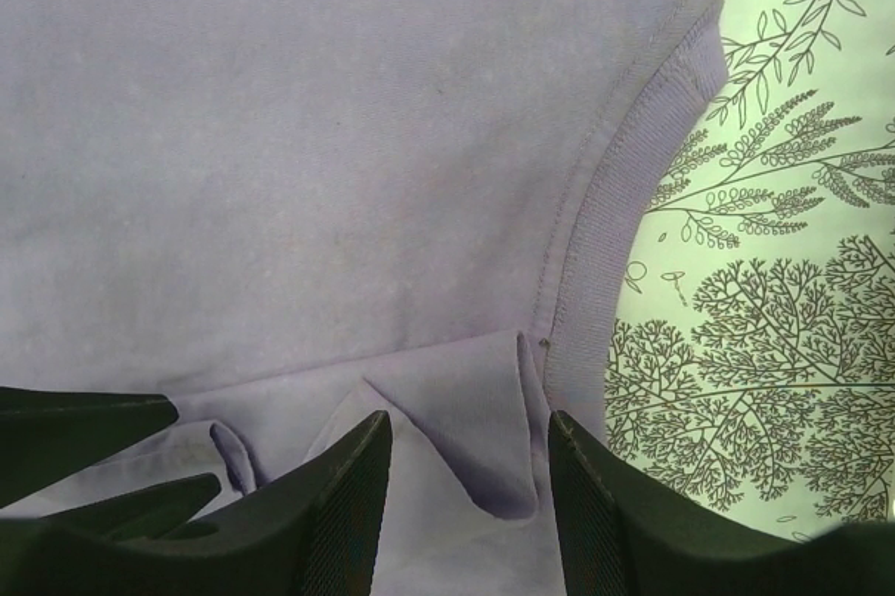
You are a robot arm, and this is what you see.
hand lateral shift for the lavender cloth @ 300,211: Left by 0.055 m.
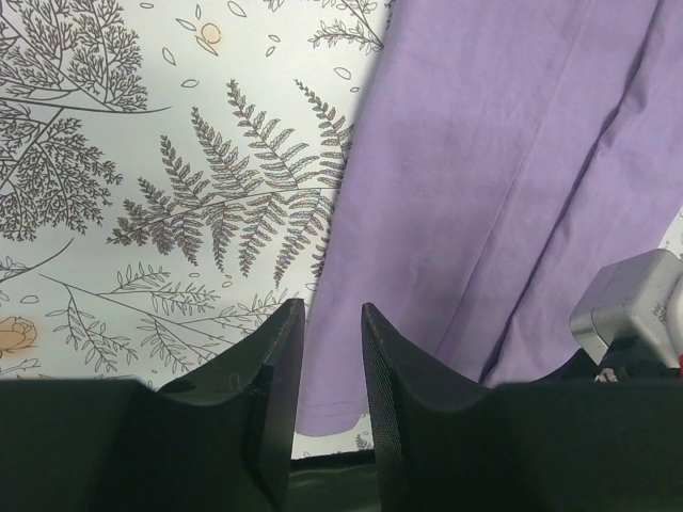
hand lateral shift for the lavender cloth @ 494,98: Right by 0.086 m.
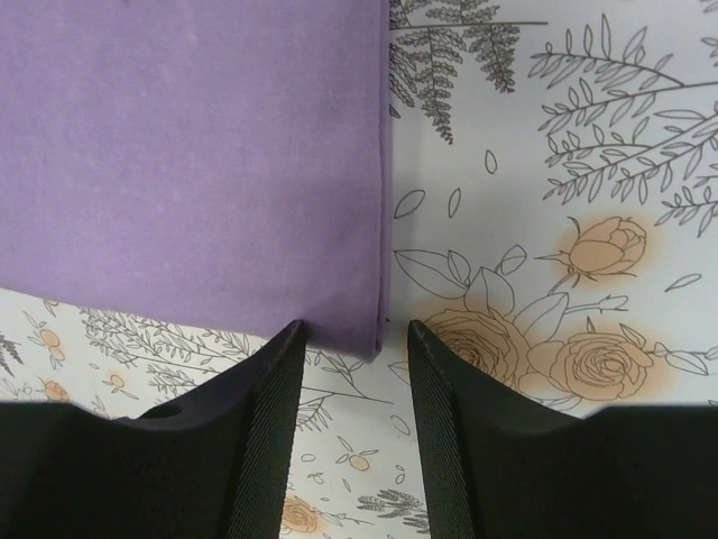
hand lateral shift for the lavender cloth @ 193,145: Left by 0.052 m.
